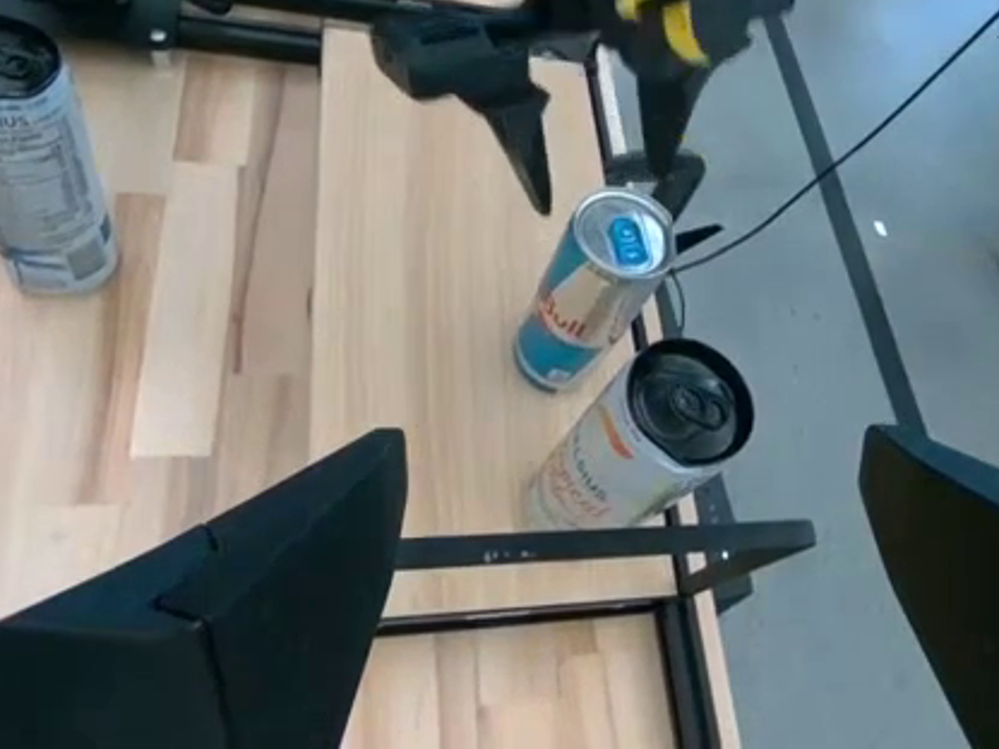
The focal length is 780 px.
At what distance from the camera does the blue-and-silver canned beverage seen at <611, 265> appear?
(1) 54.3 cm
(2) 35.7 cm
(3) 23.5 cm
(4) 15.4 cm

2

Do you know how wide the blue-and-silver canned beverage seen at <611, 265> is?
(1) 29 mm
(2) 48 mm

2

